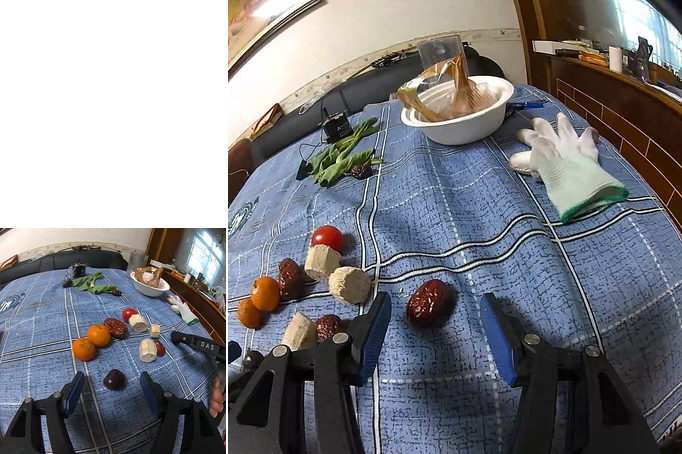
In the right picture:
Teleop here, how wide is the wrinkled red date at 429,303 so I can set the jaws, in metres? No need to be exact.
approximately 0.03 metres
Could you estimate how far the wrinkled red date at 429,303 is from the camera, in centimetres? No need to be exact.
approximately 12 centimetres
